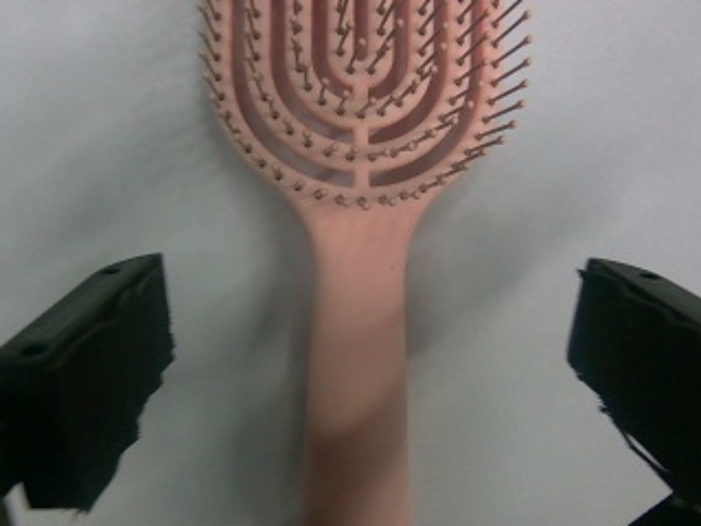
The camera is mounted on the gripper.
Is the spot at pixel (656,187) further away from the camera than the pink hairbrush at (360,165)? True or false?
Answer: true
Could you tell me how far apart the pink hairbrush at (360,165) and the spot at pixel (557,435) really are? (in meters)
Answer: about 0.101 meters
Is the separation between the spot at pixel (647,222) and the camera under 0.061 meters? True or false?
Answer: false
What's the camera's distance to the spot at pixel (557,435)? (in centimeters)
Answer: about 14.5 centimeters
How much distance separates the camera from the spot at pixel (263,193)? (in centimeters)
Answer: about 12.7 centimeters
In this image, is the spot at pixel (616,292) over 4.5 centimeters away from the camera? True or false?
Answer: true
